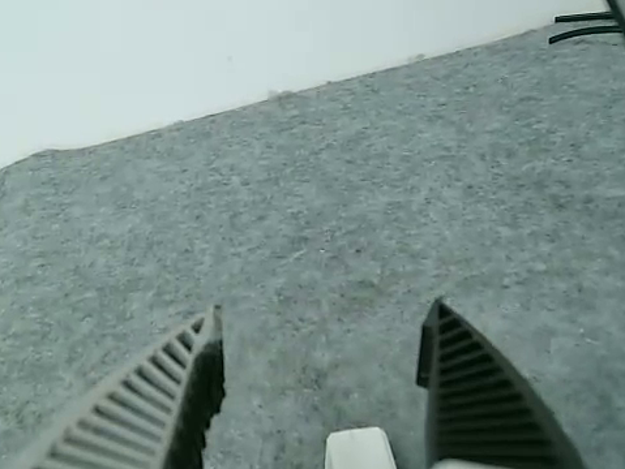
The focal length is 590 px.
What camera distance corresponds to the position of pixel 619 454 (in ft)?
0.72

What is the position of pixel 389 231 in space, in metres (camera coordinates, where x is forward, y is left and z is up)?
(0.323, -0.042, 0.002)

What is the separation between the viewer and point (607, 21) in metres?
0.48

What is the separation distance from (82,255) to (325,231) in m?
0.14

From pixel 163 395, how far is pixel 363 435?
0.410ft

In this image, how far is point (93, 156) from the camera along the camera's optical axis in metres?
0.42

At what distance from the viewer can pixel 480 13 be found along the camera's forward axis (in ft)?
1.52

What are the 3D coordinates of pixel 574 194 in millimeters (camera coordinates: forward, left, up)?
(329, -143, 22)

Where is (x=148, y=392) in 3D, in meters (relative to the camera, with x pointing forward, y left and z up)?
(0.095, 0.027, -0.026)

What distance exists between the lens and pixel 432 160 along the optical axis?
14.51 inches

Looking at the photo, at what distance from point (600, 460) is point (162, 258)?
0.23m

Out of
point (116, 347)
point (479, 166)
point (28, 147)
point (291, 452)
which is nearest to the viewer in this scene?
point (291, 452)

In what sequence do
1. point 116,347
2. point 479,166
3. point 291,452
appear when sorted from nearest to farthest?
point 291,452 → point 116,347 → point 479,166

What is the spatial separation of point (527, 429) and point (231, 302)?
22.0 centimetres

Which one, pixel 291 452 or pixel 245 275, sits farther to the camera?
pixel 245 275

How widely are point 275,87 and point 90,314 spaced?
232 mm

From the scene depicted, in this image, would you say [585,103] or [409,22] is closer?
[585,103]

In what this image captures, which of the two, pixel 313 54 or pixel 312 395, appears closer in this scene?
pixel 312 395

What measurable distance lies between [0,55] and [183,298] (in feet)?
0.74

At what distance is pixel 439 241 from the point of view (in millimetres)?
312

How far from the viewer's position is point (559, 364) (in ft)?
0.82

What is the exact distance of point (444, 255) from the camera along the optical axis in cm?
30.4

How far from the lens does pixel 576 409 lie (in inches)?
9.19
